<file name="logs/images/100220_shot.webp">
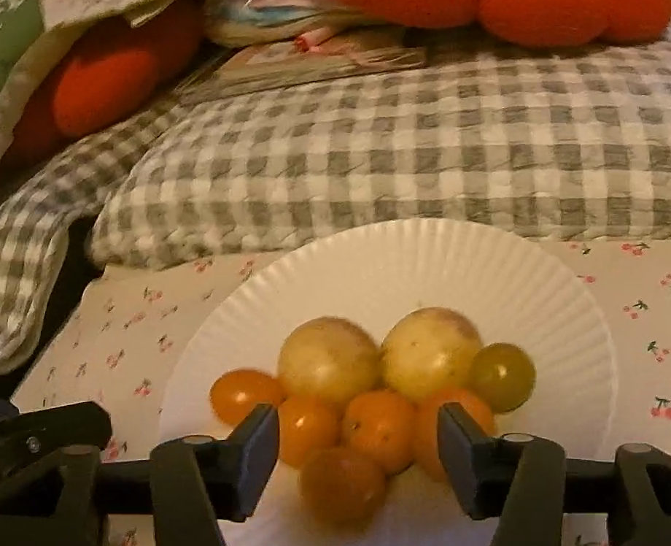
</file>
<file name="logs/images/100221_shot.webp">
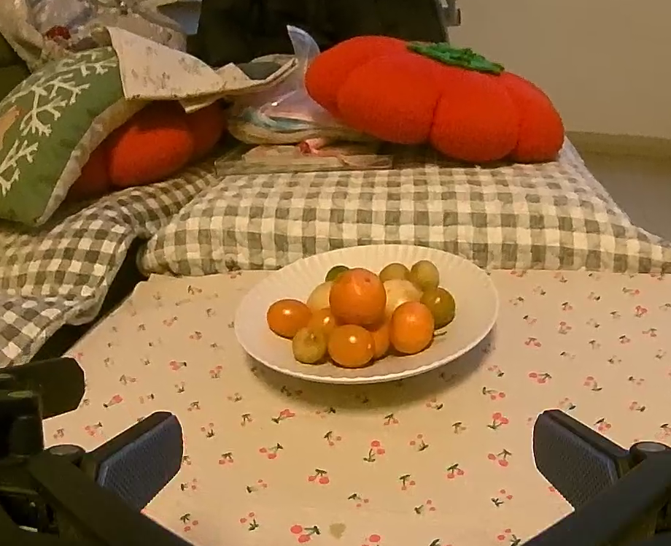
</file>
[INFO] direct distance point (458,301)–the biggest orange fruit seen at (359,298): 107 mm
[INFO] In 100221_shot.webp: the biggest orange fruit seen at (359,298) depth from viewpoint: 389 mm
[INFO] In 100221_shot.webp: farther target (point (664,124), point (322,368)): point (664,124)
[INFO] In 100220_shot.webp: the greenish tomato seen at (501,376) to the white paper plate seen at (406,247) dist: 113 mm
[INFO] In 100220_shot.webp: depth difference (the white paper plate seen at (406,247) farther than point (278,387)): 55 mm
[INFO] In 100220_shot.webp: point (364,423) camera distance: 225 mm
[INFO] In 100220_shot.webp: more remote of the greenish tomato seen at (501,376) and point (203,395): point (203,395)
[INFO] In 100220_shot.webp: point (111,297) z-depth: 419 mm
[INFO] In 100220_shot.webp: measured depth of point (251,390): 247 mm
